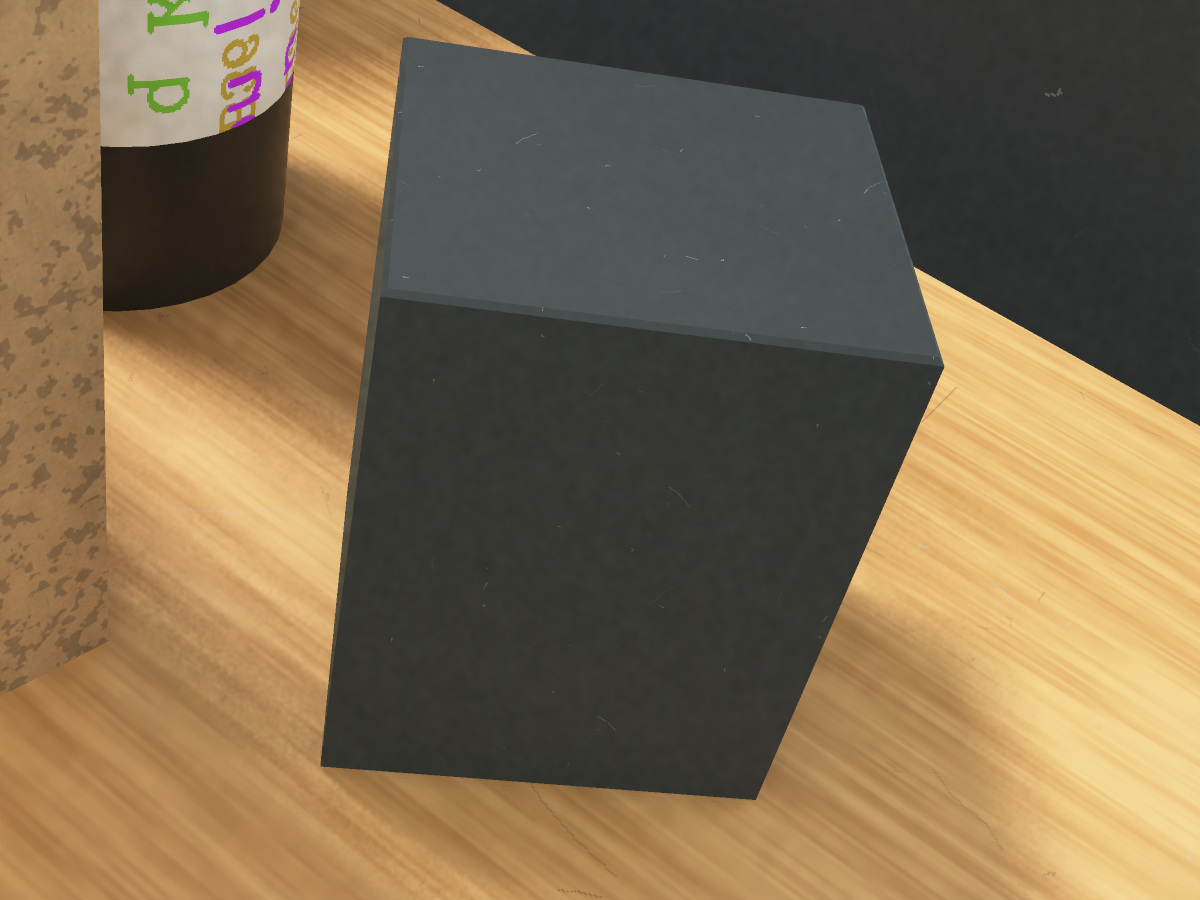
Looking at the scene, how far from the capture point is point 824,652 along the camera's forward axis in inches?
11.95

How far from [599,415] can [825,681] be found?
105 mm

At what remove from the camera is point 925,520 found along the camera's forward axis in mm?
336

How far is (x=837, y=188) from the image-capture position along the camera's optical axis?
0.236 metres

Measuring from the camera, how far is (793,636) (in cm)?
24.6

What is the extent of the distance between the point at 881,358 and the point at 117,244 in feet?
0.582

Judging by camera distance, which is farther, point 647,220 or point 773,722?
point 773,722

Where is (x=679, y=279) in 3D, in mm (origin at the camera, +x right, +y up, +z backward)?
(10, 22, -212)

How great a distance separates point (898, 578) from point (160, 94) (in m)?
0.169

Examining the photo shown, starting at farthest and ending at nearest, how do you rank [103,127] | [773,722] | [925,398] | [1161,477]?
[1161,477]
[103,127]
[773,722]
[925,398]

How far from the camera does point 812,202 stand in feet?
0.761

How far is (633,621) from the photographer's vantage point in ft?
0.794

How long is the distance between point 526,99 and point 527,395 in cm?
5.2

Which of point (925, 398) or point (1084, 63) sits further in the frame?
point (1084, 63)

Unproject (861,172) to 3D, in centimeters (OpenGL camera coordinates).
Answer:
(3.9, 4.1, -24.1)

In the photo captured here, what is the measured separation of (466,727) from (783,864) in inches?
2.26

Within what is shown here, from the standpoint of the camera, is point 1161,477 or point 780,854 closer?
point 780,854

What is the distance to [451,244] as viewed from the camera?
208 millimetres

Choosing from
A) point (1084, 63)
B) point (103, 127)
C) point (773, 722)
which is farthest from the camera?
point (1084, 63)

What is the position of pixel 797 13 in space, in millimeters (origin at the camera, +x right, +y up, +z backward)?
(56, 125, -465)

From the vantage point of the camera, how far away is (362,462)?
0.218 meters

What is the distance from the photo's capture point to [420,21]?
0.447 meters

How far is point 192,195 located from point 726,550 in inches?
5.90
